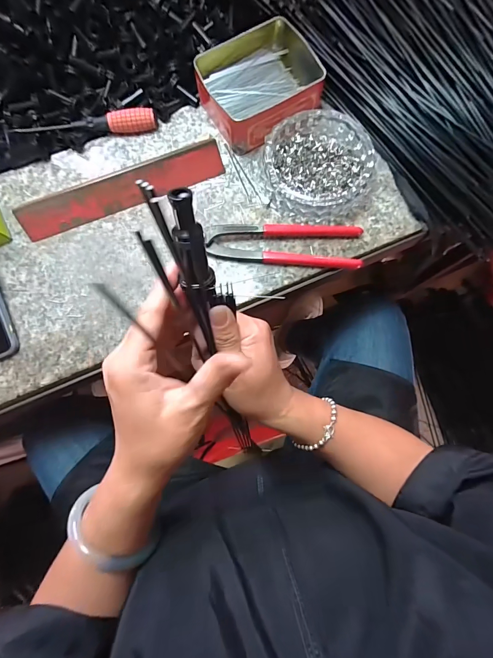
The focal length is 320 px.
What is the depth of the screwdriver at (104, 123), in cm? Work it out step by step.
Opposite edges: (13, 129), (157, 128)
Physical span across the line of sight ~ 16.8 cm
Span in the image = sqrt((157 - 13)**2 + (129 - 128)**2) = 144 px
Distance = focal length * physical span / span in the image = 320 * 16.8 / 144 = 37.3 cm
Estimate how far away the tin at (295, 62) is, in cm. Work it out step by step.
Opposite edges: (207, 114), (310, 46)
Physical span across the line of sight ~ 14.3 cm
Span in the image = sqrt((310 - 207)**2 + (114 - 46)**2) = 123 px
Distance = focal length * physical span / span in the image = 320 * 14.3 / 123 = 37.2 cm
